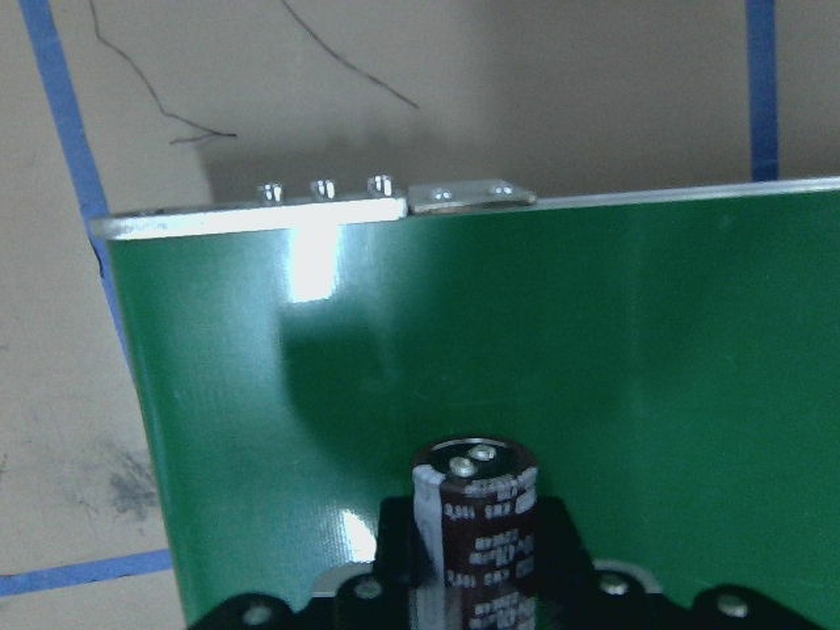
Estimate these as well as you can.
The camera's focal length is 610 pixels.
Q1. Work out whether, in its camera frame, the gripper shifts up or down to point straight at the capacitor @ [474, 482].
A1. up

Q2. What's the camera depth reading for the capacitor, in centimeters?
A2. 13

